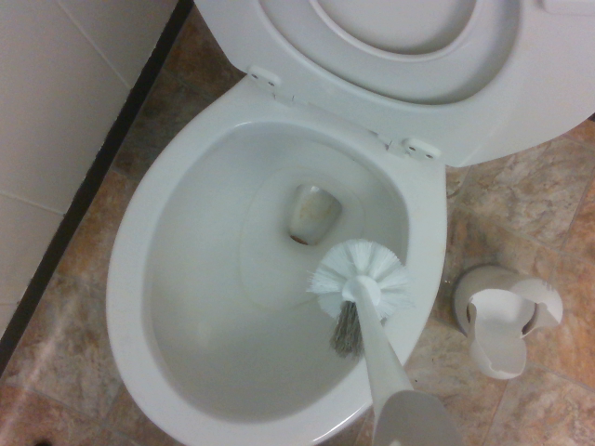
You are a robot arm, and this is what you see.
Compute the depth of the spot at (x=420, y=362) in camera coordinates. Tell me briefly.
Roughly 932mm from the viewpoint.
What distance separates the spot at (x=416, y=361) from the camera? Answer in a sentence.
Its depth is about 933mm.
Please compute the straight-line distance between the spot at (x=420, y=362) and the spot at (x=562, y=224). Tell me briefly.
334mm or so.
